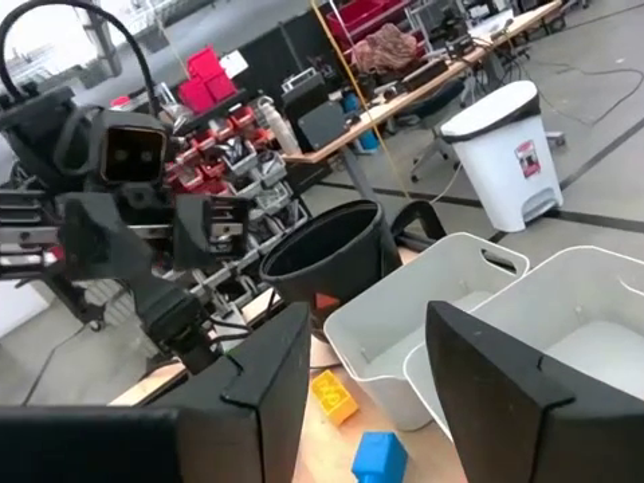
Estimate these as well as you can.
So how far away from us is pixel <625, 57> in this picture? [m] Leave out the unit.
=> 3.399
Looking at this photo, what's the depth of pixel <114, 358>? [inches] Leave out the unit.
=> 131.7
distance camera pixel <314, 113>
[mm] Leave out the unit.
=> 2282
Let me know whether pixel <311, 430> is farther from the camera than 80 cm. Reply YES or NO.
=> NO
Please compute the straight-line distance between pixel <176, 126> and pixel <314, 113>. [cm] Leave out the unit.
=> 70.2
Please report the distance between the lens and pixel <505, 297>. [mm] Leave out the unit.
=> 379
